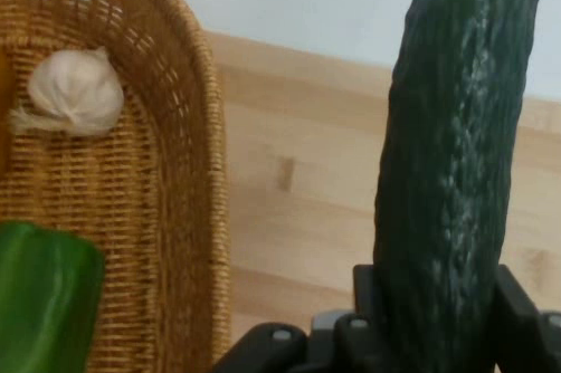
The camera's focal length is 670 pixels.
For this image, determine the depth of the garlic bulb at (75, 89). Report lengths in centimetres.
Maybe 36.3 cm.
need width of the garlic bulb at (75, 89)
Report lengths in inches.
Around 2.0 in, I'd say.
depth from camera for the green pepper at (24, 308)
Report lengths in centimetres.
Somewhere near 32.3 cm.
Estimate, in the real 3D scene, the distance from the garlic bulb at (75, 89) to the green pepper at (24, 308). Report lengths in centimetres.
Estimated: 11.7 cm.
